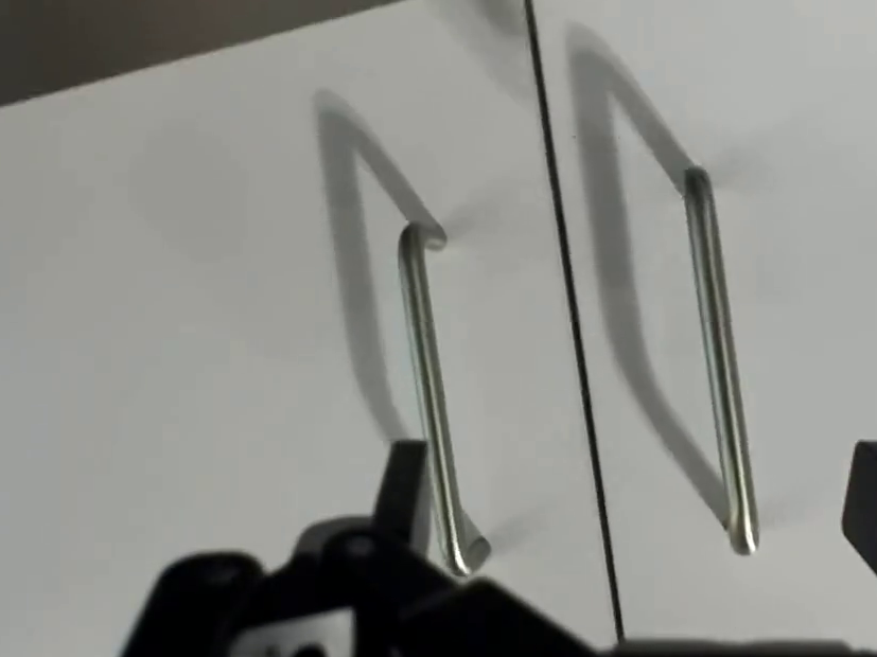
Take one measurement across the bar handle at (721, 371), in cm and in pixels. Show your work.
True size ≈ 11.1 cm
Edges: (696, 168), (744, 555)
Size in the image = sqrt((744 - 696)^2 + (555 - 168)^2) = 390 px
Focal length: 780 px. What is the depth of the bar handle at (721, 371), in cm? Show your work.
Distance = focal length * true size / size in the image = 780 * 11.1 / 390 = 22.2 cm
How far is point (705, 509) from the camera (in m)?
0.25
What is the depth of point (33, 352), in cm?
27.8
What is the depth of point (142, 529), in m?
0.28
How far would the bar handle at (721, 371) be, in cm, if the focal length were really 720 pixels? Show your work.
Distance = focal length * true size / size in the image = 720 * 11.1 / 390 = 20.5 cm
